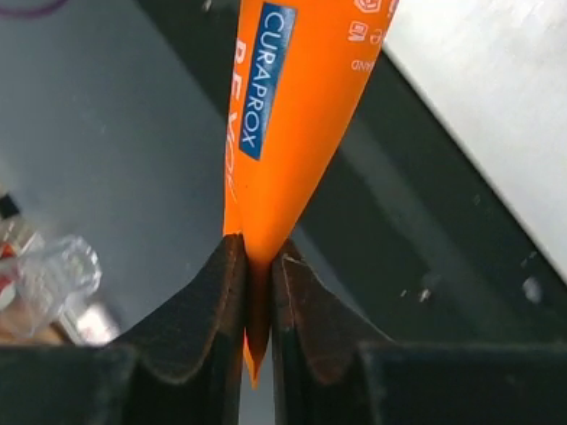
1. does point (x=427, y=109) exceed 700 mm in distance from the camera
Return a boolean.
False
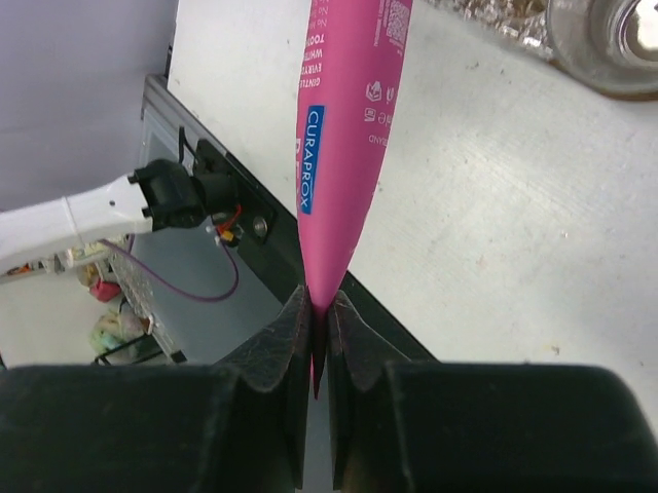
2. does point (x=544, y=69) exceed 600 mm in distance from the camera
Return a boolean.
False
